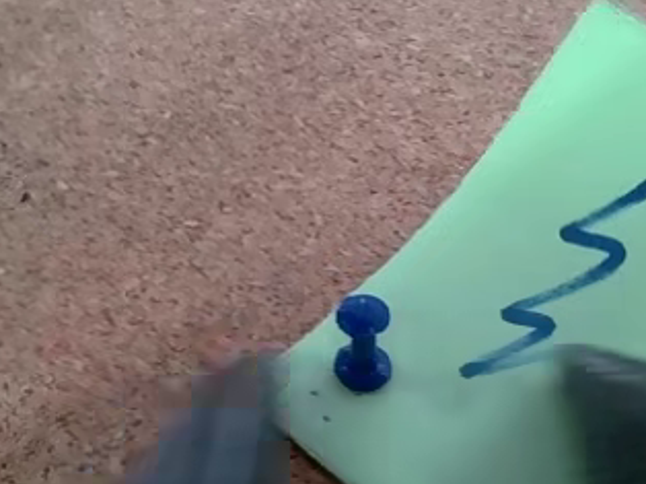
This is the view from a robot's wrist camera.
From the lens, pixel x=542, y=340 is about 4.4 in away.
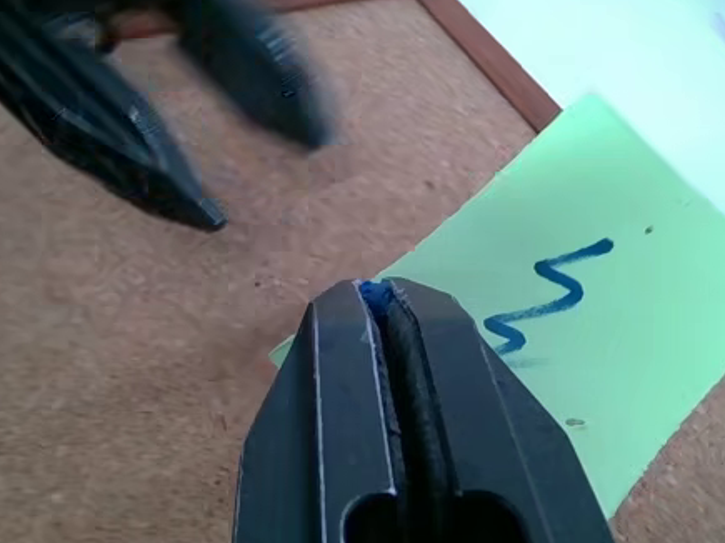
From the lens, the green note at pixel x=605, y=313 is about 4.8 in away.
